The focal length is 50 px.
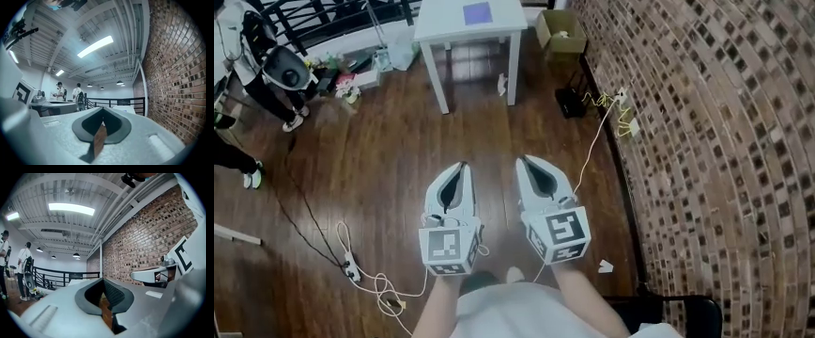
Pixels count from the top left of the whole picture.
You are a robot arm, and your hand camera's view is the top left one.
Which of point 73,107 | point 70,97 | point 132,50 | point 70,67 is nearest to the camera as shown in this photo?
point 73,107

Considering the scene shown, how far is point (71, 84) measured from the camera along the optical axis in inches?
175.07

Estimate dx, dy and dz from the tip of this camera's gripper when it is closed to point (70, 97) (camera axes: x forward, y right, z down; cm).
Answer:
(398.8, -312.2, 130.9)

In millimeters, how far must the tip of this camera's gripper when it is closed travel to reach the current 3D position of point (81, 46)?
2275

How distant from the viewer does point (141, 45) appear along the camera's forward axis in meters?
1.362

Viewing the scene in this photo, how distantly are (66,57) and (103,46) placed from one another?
1.909 metres

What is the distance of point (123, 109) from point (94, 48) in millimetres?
1794

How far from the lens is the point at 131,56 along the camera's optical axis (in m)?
1.778

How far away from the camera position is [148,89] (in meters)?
1.404

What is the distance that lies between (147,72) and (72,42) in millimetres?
2899

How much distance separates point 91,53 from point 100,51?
1.427 feet

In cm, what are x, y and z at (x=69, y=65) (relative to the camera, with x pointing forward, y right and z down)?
(273.0, -222.1, -115.8)

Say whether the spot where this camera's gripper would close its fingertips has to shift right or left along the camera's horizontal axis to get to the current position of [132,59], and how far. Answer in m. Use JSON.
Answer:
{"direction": "right", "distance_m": 1.276}

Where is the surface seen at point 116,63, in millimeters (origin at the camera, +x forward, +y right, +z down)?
(2778, 786, -1202)

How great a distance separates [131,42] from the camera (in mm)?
1400

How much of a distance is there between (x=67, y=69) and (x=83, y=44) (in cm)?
268.6

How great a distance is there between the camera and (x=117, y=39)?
4.497ft

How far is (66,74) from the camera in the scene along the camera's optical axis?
395.0cm

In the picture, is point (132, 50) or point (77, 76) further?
point (77, 76)

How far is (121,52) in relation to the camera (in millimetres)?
1957

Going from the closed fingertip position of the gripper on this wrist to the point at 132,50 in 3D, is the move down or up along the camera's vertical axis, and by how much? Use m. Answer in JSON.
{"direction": "up", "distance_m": 1.194}

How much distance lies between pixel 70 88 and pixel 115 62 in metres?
4.586

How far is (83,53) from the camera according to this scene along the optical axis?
1303mm

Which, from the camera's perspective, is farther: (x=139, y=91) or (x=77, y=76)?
(x=77, y=76)

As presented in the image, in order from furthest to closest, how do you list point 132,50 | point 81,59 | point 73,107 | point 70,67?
point 70,67, point 81,59, point 132,50, point 73,107

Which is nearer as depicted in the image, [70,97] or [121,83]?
[121,83]

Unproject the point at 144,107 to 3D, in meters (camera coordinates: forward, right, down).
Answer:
(1.397, 1.495, 0.895)
